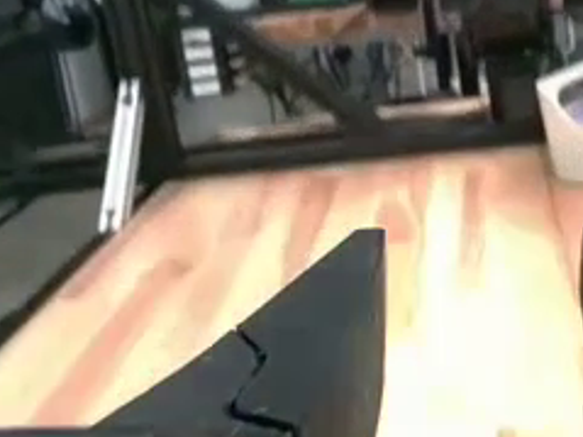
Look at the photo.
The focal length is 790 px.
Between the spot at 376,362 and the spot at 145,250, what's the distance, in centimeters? 59.4
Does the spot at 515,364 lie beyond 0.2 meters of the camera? yes
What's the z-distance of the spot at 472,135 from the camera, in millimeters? 746
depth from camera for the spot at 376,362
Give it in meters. 0.097
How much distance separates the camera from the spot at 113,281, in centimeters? 63.1
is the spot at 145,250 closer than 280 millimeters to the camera no
